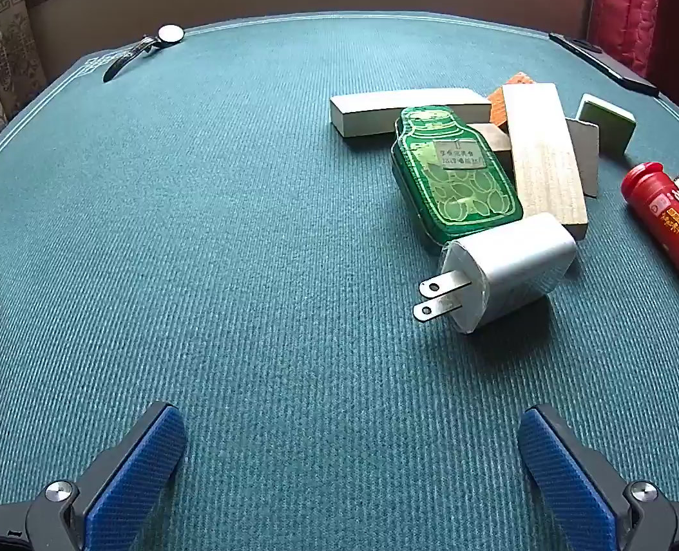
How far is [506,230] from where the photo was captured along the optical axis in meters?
0.119

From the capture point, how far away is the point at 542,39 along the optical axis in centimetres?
41.2

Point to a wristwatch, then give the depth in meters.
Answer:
(150, 44), 0.351 meters

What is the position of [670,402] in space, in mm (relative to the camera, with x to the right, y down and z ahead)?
(128, 48, 107)

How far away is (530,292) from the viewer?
12.4 cm

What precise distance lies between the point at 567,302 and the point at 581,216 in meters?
0.037

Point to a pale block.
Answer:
[365, 113]

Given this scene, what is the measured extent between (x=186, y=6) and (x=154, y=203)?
1.944ft

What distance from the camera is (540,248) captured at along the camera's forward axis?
0.377 feet

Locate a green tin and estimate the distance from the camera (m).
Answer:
[453,172], 0.149 m

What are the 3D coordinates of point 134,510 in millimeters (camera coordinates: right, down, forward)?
(-51, 57, 75)

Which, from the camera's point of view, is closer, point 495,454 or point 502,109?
point 495,454

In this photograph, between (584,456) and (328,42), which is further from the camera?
(328,42)

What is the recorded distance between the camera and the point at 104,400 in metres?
0.116

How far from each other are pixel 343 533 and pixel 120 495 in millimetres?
59

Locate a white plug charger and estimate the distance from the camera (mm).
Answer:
[511,269], 111 mm

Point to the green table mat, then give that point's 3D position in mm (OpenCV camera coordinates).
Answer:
(252, 240), at (-36, -15, 162)

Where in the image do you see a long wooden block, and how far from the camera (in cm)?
[545, 153], 15.7 cm

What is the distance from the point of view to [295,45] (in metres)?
0.332

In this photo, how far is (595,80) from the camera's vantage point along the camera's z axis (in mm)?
322

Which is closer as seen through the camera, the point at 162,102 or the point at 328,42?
the point at 162,102

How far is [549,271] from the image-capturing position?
4.69 inches
